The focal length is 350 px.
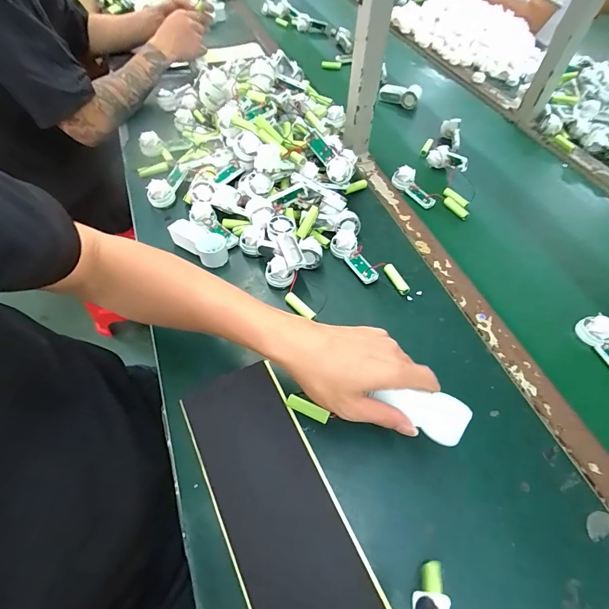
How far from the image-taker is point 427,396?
32.7 cm

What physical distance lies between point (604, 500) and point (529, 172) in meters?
0.593

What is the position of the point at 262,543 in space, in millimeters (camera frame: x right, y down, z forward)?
(-38, 224, 331)

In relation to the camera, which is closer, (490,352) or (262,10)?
(490,352)

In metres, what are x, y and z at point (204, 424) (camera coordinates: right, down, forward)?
(-0.109, 0.132, 0.393)

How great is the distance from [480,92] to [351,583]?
106.6cm

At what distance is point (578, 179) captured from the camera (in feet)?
2.155

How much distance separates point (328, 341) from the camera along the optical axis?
0.318 meters

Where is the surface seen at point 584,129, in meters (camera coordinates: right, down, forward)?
(0.589, -0.367, 0.701)

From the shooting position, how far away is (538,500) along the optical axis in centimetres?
35.2

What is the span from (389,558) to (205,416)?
0.771 ft

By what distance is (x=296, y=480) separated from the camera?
36.2 cm

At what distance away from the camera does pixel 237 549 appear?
0.327 meters

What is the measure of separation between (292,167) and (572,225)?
50.1 centimetres

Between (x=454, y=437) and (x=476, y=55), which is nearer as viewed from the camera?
(x=454, y=437)

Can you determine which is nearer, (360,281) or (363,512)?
(363,512)

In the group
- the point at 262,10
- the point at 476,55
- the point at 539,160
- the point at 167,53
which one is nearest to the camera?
the point at 539,160

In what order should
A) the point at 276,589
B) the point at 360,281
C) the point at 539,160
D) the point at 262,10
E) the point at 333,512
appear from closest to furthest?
the point at 276,589, the point at 333,512, the point at 360,281, the point at 539,160, the point at 262,10

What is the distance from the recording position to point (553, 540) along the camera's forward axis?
13.06 inches

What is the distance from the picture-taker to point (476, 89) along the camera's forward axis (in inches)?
36.46

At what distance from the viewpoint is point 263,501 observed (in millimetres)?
352

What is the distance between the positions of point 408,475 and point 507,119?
0.853m

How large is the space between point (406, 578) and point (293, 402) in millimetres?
195
